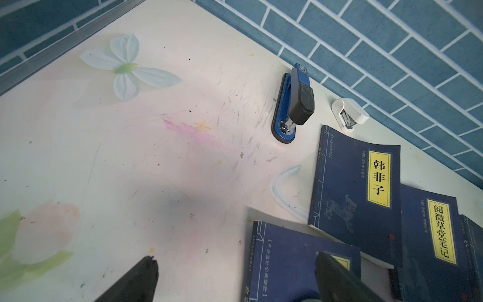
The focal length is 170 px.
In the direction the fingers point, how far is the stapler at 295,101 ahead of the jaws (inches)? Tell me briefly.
7.2 in or so.

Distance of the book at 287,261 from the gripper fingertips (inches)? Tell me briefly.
roughly 4.3 in

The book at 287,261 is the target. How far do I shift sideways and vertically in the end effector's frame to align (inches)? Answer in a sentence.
It's 2.1 in right and 3.1 in down in the gripper's frame.

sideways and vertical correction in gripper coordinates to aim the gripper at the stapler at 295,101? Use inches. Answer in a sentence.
You'd move 3.3 in right and 2.0 in up.

